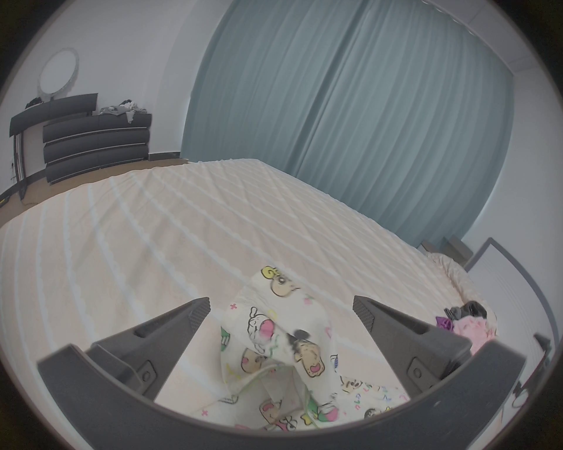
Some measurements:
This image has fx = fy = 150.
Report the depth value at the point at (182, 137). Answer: It's about 1542 mm away.
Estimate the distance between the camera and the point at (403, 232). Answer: Approximately 1092 mm.
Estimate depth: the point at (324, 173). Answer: Estimated at 1180 mm.
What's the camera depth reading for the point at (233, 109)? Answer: The camera is 1220 mm from the point at (233, 109).
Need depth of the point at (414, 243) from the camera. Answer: Roughly 1129 mm from the viewpoint.
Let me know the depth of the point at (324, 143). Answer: About 1090 mm from the camera.
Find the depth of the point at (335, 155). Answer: Close to 1094 mm.
